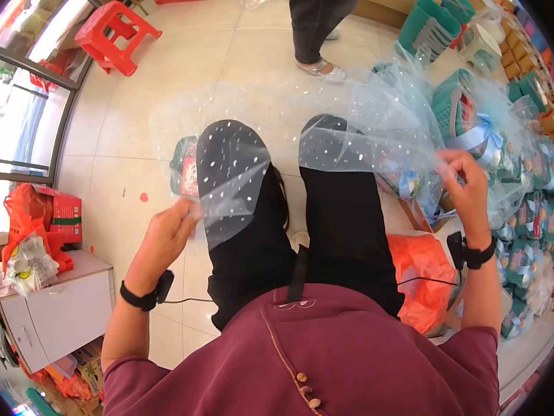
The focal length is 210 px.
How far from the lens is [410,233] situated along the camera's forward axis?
2.589 ft

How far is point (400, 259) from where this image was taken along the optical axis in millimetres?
613

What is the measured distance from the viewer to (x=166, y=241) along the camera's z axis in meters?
0.27

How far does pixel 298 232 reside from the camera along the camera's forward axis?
823 mm

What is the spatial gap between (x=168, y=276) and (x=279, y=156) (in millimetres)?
589

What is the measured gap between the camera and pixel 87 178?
0.90m

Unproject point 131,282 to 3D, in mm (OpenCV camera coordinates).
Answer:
(-217, 115, 252)

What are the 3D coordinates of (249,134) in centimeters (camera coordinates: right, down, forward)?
(-4.9, -13.3, 37.0)

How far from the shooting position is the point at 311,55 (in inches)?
25.48

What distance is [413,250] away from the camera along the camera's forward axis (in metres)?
0.56

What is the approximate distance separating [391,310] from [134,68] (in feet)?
5.12

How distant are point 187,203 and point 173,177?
1.645 feet

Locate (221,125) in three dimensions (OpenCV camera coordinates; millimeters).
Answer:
(-103, -155, 371)

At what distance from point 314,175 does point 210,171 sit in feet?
0.72

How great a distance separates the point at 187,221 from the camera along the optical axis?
11.84 inches

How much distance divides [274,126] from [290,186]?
24.3 centimetres

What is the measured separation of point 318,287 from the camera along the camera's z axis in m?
0.34
